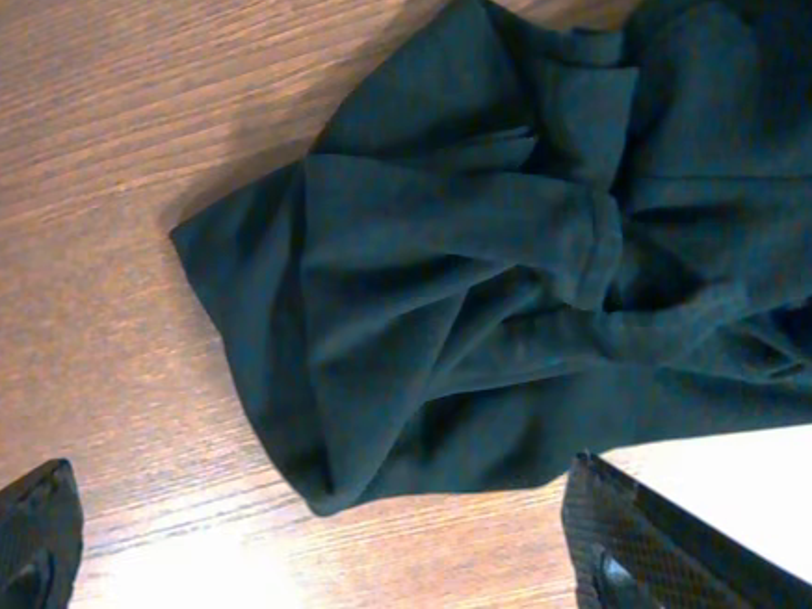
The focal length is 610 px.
Find the left/right offset of the black fabric at pixel (582, 218) relative to the tips of the gripper. Answer in centimeters. Number only. Use signs: + is right.
8.7
how much further does the gripper need to advance to be level with the black fabric at pixel (582, 218)
Answer in centimeters. Number only.
11.9
